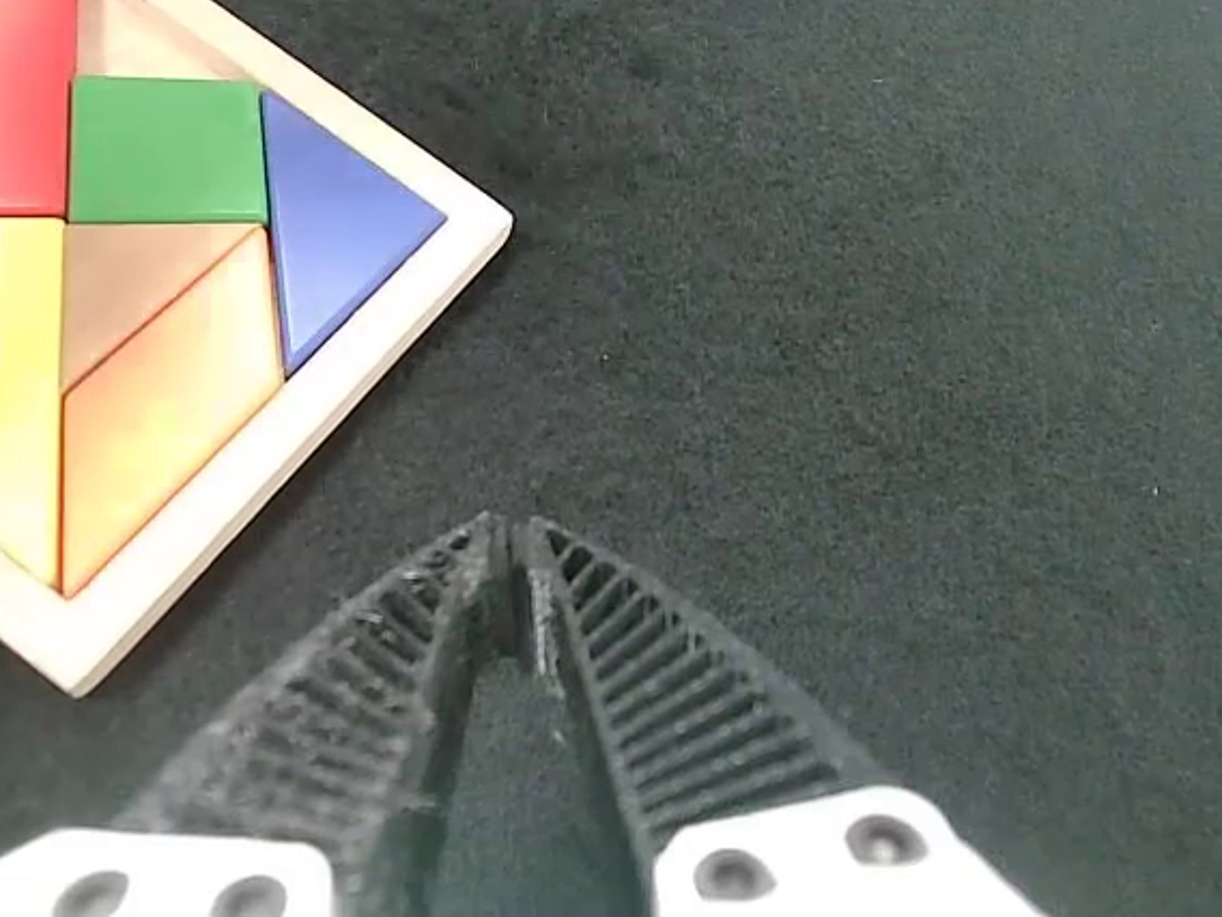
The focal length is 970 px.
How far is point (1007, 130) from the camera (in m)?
0.27
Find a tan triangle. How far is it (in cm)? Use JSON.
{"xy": [123, 270], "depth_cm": 18.3}
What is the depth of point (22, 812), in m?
0.15
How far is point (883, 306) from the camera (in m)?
0.23
